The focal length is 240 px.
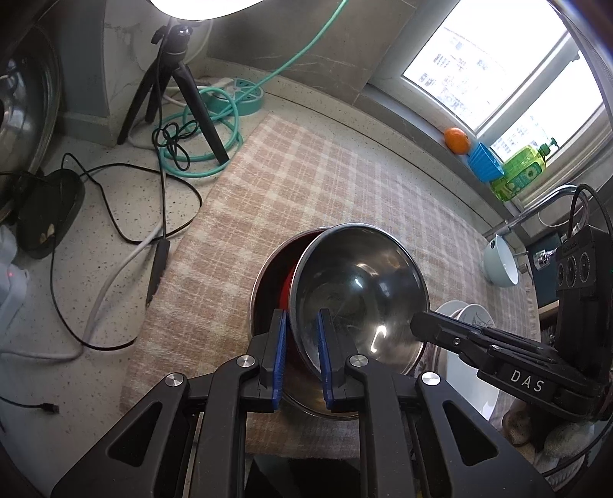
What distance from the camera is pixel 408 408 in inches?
2.48

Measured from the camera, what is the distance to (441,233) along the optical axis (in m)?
0.367

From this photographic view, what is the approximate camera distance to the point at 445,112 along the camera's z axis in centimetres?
46.0

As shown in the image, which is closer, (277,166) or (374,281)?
(374,281)

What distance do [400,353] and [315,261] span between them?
93 millimetres

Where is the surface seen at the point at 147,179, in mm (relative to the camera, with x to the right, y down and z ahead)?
(-202, -99, 248)

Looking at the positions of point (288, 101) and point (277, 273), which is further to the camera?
point (288, 101)

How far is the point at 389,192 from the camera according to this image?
13.92 inches

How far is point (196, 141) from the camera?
30.1cm

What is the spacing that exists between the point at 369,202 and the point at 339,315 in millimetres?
207

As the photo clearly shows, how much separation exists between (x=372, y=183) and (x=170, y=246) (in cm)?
29.9

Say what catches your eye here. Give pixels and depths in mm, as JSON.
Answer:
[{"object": "pale blue bowl", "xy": [500, 264], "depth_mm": 324}, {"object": "larger steel bowl", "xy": [268, 284], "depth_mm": 149}]

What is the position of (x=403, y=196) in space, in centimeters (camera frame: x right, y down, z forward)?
(17.2, -9.9, 36.7)

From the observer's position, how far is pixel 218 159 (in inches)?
10.97

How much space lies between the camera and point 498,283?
0.343 m

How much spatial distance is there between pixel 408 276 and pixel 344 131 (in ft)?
1.309

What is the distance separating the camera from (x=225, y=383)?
0.065 m

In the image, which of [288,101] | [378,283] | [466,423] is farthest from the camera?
[288,101]
